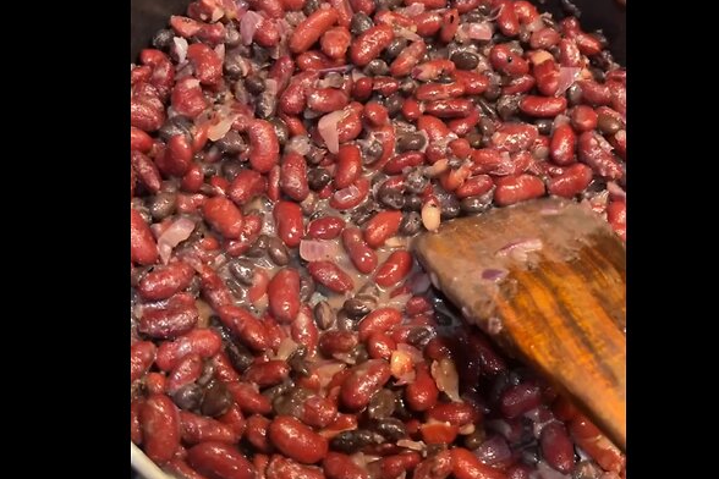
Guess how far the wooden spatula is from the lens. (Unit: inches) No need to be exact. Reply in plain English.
20 in, roughly.
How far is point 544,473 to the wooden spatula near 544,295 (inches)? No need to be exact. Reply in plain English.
approx 3 in
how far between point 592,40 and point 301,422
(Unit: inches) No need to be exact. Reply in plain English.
Looks like 10 in.
